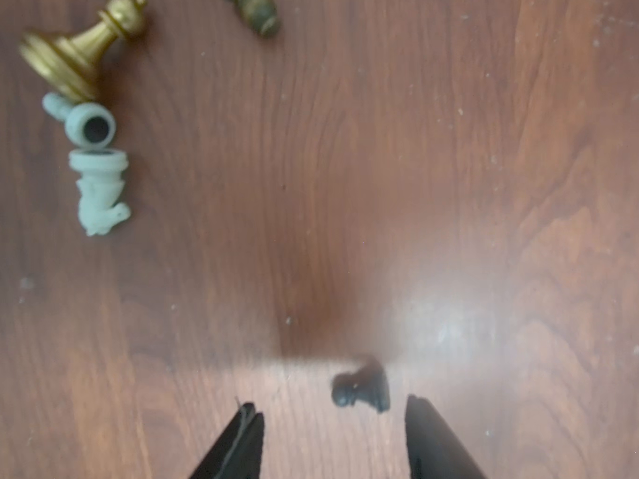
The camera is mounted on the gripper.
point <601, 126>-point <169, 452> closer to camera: Point <601, 126>
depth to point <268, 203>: 5 inches
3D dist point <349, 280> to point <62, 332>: 5 inches
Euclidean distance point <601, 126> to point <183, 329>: 8 inches
